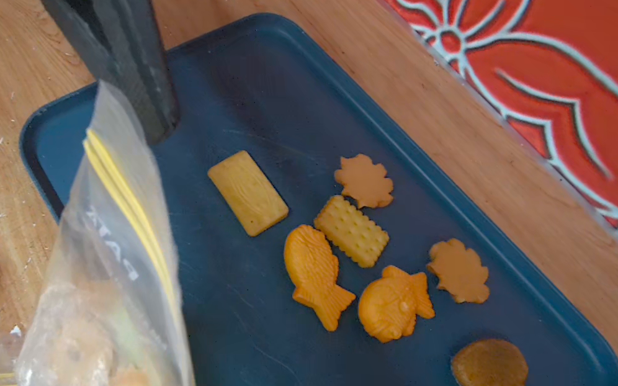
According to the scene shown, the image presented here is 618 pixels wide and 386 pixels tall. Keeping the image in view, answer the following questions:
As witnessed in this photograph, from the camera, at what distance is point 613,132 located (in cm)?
43.9

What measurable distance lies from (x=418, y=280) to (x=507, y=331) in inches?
2.91

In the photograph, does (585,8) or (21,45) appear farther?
(585,8)

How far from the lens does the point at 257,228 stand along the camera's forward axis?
29.0cm

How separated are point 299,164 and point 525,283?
0.187m

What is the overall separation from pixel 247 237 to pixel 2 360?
6.55 inches

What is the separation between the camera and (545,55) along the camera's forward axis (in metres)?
0.447

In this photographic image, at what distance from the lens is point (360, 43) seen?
0.445 m

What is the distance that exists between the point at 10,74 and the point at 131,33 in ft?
0.900

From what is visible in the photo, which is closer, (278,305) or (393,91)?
(278,305)

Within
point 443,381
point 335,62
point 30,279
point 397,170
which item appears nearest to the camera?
point 30,279

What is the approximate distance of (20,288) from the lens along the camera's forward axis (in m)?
0.217

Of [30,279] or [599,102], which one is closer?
[30,279]

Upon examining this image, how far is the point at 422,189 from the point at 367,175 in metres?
0.056

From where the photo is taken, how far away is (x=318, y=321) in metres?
0.283

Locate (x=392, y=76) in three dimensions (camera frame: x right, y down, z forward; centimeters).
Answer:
(7.3, -10.4, 43.7)

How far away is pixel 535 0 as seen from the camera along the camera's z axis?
43.5 cm

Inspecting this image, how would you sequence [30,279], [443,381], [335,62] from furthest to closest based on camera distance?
[335,62] → [443,381] → [30,279]

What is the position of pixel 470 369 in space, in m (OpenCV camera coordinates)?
(0.095, 0.103, 0.297)

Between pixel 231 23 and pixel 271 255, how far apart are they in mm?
205

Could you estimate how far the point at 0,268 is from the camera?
21.7 cm

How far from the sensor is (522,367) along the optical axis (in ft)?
1.031

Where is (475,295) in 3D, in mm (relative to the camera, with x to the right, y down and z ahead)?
(107, 66, 326)
